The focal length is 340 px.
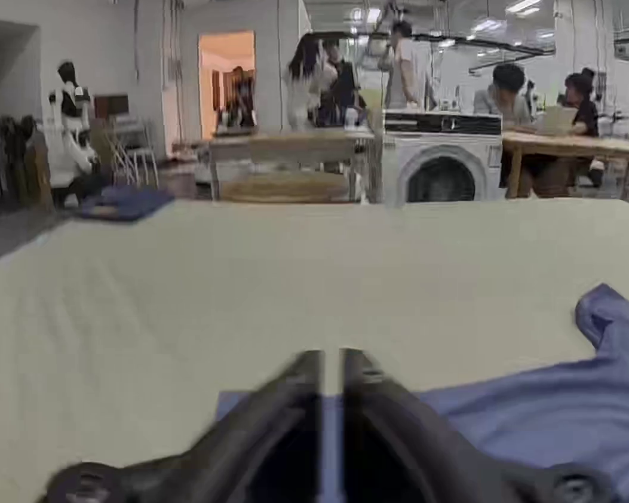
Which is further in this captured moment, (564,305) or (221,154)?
(221,154)

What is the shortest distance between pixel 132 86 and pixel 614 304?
21.907 ft

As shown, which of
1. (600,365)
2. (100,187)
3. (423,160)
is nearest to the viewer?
(600,365)

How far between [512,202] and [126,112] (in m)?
5.708

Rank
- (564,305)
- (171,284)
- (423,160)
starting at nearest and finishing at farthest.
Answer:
(564,305), (171,284), (423,160)

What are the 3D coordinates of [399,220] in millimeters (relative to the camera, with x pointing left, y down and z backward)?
(-228, -80, -889)

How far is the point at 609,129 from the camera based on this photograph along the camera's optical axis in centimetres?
305.8

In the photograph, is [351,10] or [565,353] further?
[351,10]

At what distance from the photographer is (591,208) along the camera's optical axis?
0.909m

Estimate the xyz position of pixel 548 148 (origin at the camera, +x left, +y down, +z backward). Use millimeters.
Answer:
(-1161, -475, -1371)

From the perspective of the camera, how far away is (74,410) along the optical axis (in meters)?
0.293

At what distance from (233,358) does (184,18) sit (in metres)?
7.006

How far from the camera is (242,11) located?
5183 millimetres

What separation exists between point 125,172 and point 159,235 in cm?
394.5

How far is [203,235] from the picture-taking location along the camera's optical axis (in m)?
0.783

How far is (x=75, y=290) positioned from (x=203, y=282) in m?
0.243

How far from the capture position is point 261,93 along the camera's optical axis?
585.5 centimetres

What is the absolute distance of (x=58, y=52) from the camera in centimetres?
336.5

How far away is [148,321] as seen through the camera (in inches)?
18.03

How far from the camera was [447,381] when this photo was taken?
35.4 centimetres

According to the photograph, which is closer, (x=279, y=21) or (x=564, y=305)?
(x=564, y=305)

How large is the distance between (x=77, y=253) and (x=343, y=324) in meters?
0.612

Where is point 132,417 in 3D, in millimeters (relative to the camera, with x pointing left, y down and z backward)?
(189, 180, -302)
